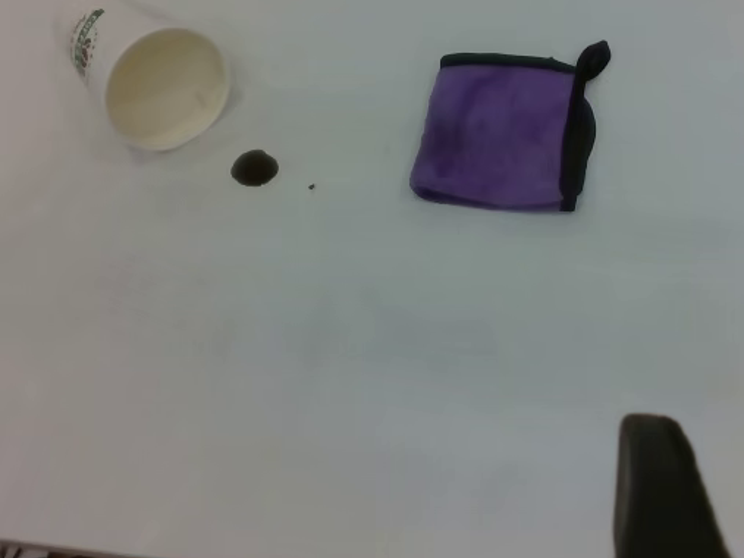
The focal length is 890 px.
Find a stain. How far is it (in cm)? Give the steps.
Location: (256, 166)
Edge pixels: (240, 182), (267, 155)
Apparent span = √((267 − 240)² + (182 − 155)²) = 38 px
Real span ≈ 2.6 cm
Depth = focal length × real span ÷ apparent span = 890 × 2.6 ÷ 38 = 60.9 cm
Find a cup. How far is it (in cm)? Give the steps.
Location: (157, 77)
Edge pixels: (91, 96), (188, 27)
Apparent span = √((188 − 91)² + (96 − 27)²) = 119 px
Real span ≈ 7.8 cm
Depth = focal length × real span ÷ apparent span = 890 × 7.8 ÷ 119 = 58.3 cm
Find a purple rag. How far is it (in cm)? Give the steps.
Location: (509, 128)
Edge pixels: (430, 103), (594, 136)
Apparent span = √((594 − 430)² + (136 − 103)²) = 167 px
Real span ≈ 11.4 cm
Depth = focal length × real span ÷ apparent span = 890 × 11.4 ÷ 167 = 60.8 cm
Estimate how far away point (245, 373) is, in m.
0.524
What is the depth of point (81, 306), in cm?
55.8
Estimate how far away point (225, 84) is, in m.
0.640
